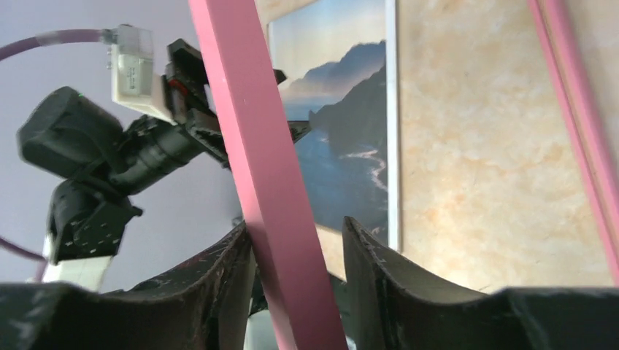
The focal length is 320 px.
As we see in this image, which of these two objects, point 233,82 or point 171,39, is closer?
point 233,82

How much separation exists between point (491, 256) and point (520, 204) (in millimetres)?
74

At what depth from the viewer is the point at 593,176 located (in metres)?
0.29

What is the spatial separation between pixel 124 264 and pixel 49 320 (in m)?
0.86

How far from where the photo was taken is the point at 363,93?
0.48 metres

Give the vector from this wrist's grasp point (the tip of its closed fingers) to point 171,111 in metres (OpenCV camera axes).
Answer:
(-0.120, -0.079, 0.131)

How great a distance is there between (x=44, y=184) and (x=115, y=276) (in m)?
0.26

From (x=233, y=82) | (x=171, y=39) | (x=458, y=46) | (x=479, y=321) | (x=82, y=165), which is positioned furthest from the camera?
(x=171, y=39)

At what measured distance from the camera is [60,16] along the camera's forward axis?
60.0 centimetres

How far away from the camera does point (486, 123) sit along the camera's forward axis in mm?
357

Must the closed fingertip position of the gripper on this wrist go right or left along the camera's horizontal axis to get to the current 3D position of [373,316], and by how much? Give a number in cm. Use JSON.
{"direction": "right", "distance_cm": 2.1}

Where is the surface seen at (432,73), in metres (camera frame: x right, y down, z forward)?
(0.155, -0.131, 0.396)

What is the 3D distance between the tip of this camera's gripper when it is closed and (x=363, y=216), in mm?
387

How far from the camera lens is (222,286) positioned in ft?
0.28

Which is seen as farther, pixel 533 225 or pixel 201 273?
pixel 533 225

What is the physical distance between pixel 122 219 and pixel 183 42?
19.3 cm

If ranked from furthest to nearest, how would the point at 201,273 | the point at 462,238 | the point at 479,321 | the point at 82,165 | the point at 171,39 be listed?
1. the point at 171,39
2. the point at 462,238
3. the point at 82,165
4. the point at 201,273
5. the point at 479,321

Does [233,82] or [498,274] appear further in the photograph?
[498,274]

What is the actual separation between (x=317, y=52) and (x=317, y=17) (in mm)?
55

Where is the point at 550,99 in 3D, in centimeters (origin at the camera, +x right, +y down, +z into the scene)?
(23.8, -7.7, 30.9)

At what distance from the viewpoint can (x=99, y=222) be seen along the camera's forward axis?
0.31 metres

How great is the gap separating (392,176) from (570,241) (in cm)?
21.8

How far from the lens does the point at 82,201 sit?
1.012 ft

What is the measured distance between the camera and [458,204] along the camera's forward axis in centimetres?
40.0

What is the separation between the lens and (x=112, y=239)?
13.11 inches

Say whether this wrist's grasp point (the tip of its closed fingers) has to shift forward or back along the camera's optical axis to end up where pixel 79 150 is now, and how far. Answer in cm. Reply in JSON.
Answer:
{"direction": "forward", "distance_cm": 13.1}

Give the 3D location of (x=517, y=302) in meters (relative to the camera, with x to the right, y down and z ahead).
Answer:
(0.022, 0.013, 0.033)
